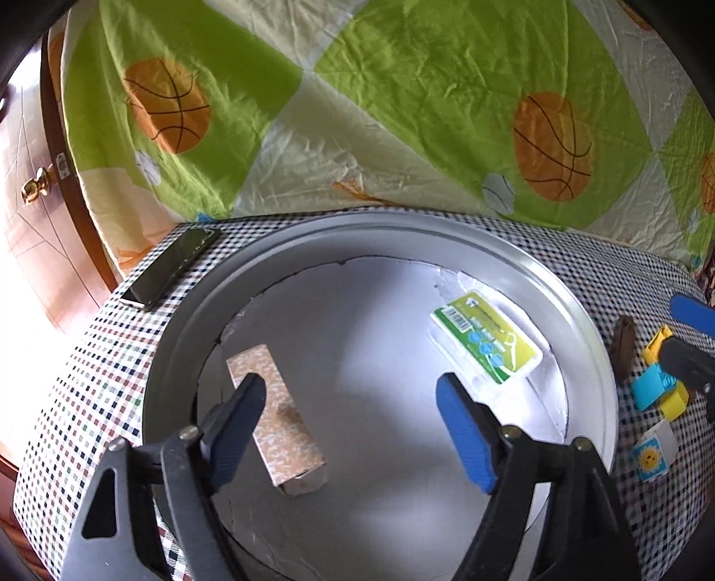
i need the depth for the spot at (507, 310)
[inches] 7.7
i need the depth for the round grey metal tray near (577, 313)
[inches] 5.7
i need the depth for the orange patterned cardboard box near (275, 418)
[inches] 4.5
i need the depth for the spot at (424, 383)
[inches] 6.8
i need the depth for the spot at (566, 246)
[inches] 11.8
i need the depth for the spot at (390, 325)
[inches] 8.2
